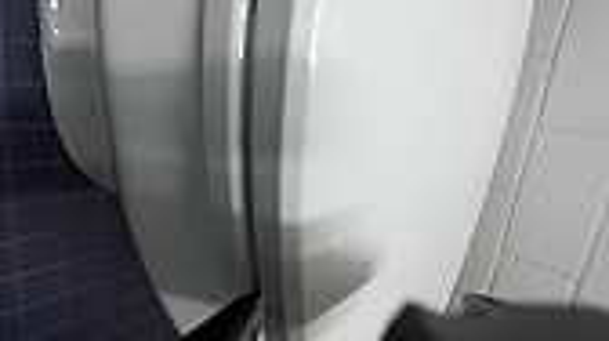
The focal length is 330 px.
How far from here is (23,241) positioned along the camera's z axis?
0.443 meters

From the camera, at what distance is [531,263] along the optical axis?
0.402 m

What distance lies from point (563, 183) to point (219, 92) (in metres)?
0.430

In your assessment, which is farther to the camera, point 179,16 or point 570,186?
point 570,186

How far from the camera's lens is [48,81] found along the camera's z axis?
410 millimetres

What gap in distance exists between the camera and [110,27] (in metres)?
0.120

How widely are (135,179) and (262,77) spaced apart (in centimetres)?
7.6

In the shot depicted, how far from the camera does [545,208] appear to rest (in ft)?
1.274

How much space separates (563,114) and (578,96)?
0.023m

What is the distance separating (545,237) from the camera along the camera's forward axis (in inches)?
15.35

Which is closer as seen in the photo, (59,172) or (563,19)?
(563,19)

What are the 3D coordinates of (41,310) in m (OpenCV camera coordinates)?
(-0.382, 0.193, 0.478)

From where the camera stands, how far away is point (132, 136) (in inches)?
5.15

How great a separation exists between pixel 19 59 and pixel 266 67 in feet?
1.533

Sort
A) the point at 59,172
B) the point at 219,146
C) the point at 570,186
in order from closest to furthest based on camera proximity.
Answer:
the point at 219,146 → the point at 570,186 → the point at 59,172

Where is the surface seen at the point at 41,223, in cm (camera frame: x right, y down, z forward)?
(-36.4, 6.1, 45.5)

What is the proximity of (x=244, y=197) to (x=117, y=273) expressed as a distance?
1.806ft

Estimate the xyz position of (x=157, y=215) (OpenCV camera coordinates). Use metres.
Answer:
(-0.062, 0.016, 0.141)

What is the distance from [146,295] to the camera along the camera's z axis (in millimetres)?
603

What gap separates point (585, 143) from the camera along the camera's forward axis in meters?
0.362

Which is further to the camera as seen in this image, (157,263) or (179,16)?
(157,263)

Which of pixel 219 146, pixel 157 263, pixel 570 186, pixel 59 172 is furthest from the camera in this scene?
pixel 59 172

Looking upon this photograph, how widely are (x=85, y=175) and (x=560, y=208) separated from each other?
0.635 meters
